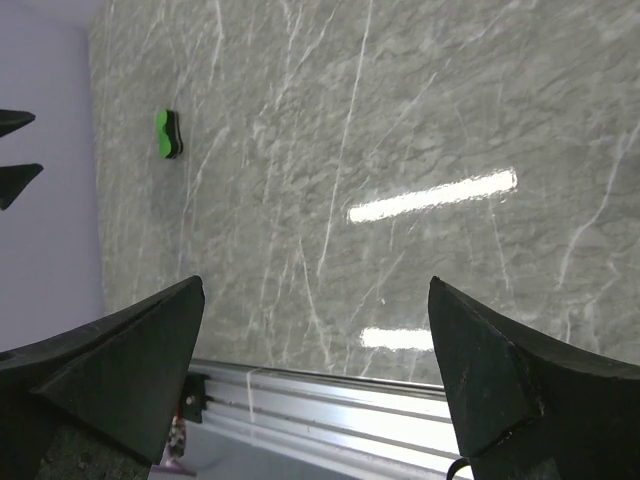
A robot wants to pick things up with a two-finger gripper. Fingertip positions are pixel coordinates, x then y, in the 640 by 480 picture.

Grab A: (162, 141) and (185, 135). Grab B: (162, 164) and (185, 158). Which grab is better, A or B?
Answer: A

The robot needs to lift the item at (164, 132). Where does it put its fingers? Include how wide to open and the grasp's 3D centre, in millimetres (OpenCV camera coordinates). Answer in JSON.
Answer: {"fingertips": [[171, 107], [176, 161]], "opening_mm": 87, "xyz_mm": [-238, -161, 604]}

